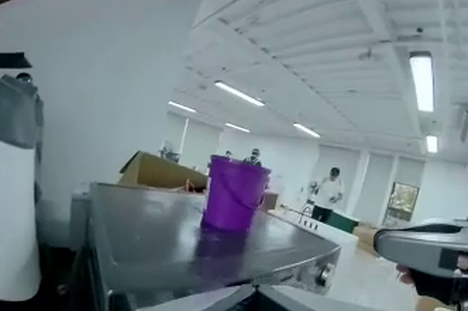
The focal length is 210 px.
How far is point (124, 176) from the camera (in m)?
1.044
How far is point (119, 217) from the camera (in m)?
0.393
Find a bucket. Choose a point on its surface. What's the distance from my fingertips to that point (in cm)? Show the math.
Where the fingertips would meet: at (266, 275), depth ≈ 11.0 cm
Bucket: at (234, 194), depth ≈ 49.6 cm
Forward = object depth - fingertip depth = 49.6 - 11.0 = 38.6 cm
Right of the fingertips ≈ -5.0 cm
Down from the fingertips ≈ -1.5 cm
Straight-line distance = √(forward² + right² + down²) = √(38.6² + (-5.0)² + (-1.5)²) = 39.0 cm
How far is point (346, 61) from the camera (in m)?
2.403
